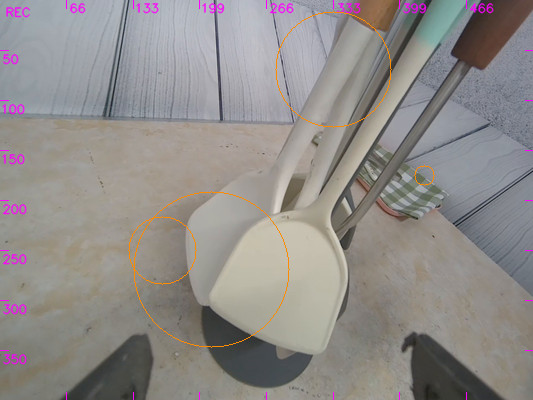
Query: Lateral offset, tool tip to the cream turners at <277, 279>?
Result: Right 0.5 centimetres
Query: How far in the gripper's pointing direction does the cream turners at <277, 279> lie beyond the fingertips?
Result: 8.7 centimetres
